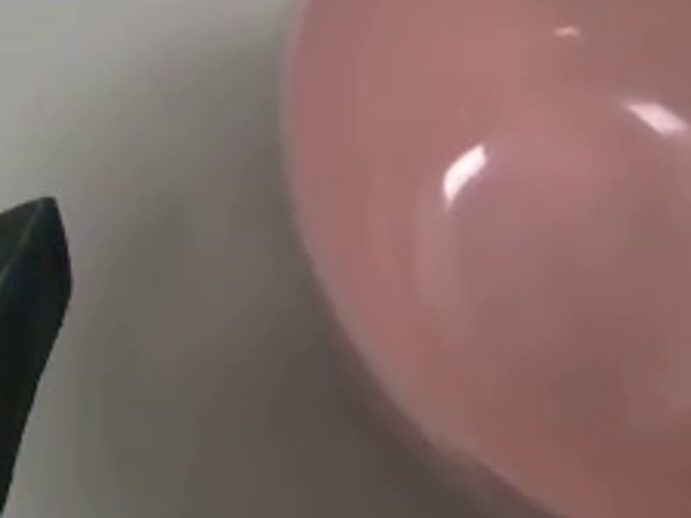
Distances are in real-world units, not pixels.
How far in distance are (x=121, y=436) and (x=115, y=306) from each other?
0.03 m

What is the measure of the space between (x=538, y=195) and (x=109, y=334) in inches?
4.39

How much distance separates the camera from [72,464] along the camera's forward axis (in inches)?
8.58

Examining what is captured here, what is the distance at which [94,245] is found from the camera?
24.1cm

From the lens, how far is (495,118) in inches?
9.98

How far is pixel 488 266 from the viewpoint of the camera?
0.25 m

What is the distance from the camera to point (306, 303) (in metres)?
0.24

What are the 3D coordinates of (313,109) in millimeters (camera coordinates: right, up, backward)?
(-7, 30, -200)

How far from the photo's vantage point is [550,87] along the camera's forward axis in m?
0.26

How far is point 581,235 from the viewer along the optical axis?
0.838ft

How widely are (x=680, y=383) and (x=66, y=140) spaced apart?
160 mm

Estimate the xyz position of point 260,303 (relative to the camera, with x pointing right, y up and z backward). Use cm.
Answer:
(-2.1, -1.1, -24.3)

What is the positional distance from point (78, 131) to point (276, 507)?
106 millimetres

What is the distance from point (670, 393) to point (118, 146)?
0.481 ft

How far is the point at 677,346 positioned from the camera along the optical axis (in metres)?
0.24

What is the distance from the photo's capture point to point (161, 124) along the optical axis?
10.21 inches

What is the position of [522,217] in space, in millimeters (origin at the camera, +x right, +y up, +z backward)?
(44, 10, -253)

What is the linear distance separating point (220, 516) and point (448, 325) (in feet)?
0.22
